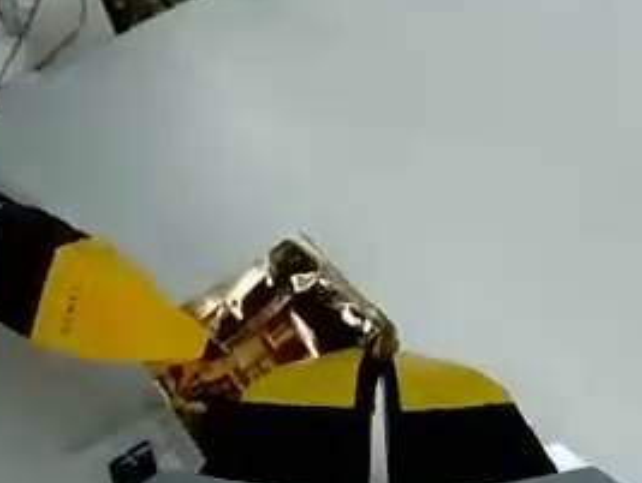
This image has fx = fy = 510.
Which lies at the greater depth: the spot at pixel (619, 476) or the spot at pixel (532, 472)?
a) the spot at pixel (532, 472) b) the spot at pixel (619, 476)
b
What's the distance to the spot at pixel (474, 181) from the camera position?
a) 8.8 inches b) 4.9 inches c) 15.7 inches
a
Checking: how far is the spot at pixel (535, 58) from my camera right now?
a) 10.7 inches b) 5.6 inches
a
